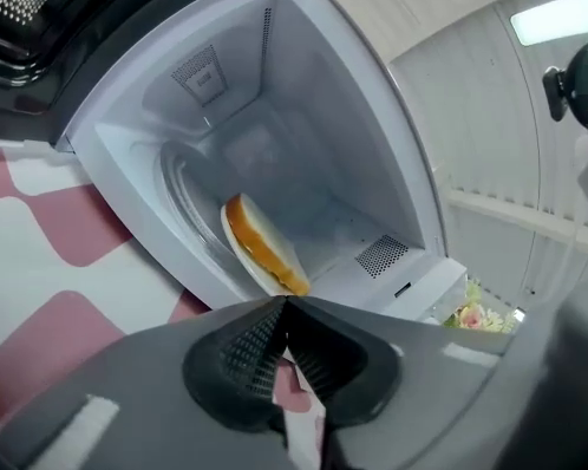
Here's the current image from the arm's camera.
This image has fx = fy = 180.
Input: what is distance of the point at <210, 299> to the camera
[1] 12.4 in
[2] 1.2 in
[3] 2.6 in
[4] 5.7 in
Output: 4
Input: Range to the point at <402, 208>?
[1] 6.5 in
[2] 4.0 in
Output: 1
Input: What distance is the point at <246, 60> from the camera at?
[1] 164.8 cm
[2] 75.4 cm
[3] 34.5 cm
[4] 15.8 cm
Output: 4
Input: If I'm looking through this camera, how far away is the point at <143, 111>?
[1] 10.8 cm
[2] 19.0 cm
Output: 1
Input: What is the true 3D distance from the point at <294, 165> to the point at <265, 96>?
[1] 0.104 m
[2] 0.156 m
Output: 2
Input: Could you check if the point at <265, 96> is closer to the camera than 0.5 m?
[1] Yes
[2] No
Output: 1
